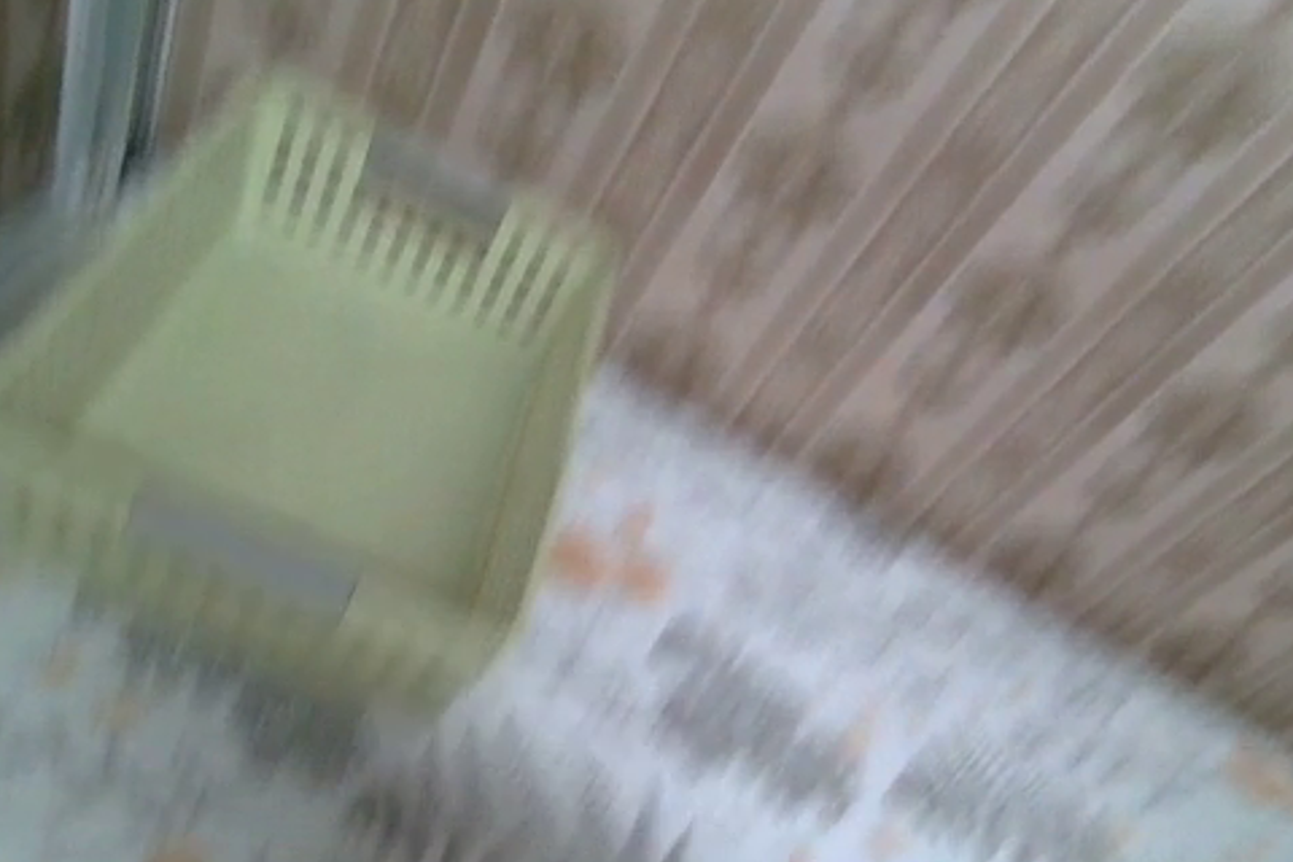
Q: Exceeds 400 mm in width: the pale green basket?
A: No.
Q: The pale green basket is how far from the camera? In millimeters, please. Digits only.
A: 509
